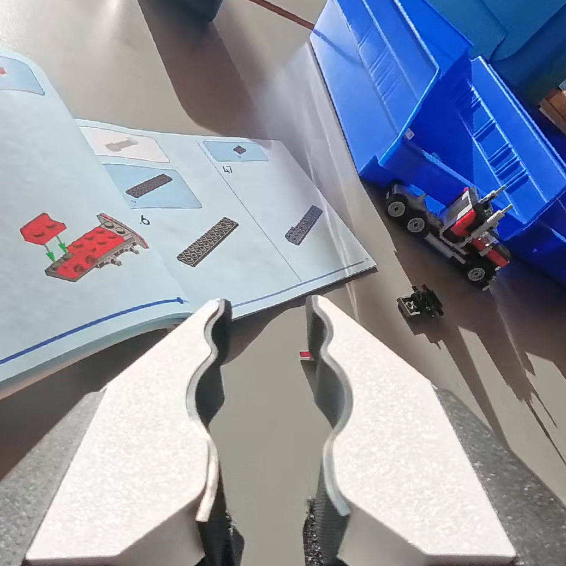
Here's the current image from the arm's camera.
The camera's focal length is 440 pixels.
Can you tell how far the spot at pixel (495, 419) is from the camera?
Around 31.0 cm
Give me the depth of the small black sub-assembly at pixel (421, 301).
Around 33.0 cm
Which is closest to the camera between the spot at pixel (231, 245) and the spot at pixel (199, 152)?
The spot at pixel (231, 245)
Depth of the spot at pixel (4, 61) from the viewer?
Around 18.0 cm
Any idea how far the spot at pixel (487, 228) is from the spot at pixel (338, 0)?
Around 31.9 cm
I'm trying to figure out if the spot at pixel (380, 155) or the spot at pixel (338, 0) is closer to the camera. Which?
The spot at pixel (380, 155)
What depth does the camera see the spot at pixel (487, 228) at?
Around 39.9 cm
